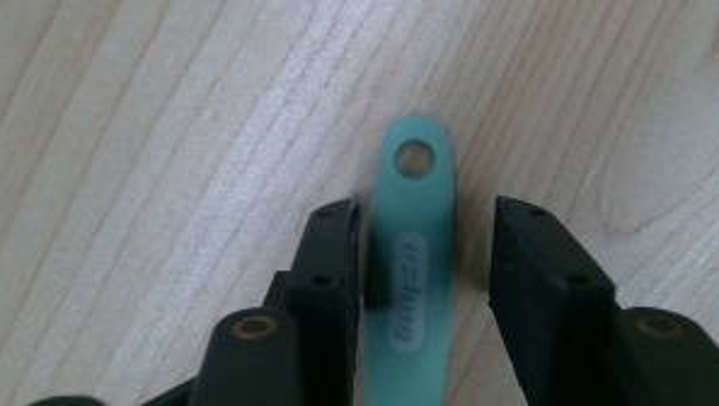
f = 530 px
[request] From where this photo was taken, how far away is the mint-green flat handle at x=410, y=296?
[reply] The depth is 10.2 cm.
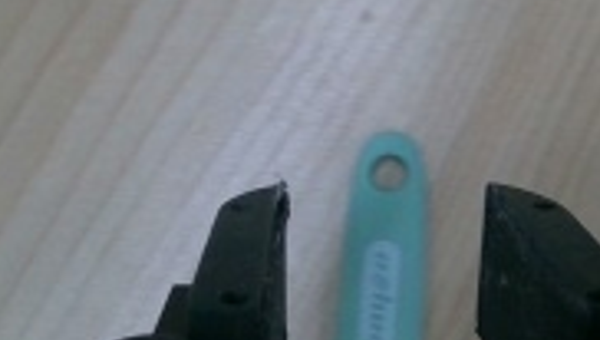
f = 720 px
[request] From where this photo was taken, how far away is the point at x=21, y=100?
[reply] The depth is 16.5 cm.
